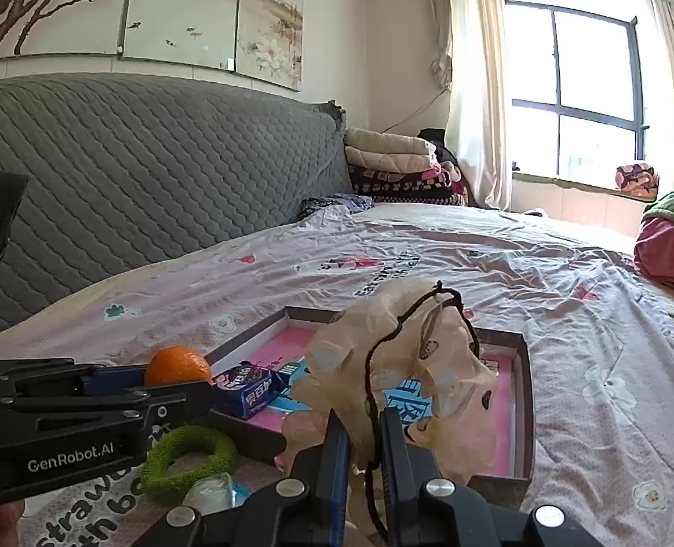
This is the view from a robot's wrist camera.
Query: nearer the camera? the cream dotted scrunchie at (x=416, y=362) or the grey quilted headboard at (x=138, y=183)
A. the cream dotted scrunchie B. the grey quilted headboard
Result: A.
Query: Compare the depth of point (x=393, y=488) and point (x=240, y=78); which is closer to the camera?
A. point (x=240, y=78) B. point (x=393, y=488)
Result: B.
Query: Which lies at the greater depth: point (x=640, y=363) or point (x=463, y=113)?
A. point (x=463, y=113) B. point (x=640, y=363)
Result: A.
Query: Of point (x=637, y=193) and point (x=544, y=54), is the latter farther from the camera?
A. Yes B. No
Result: A.
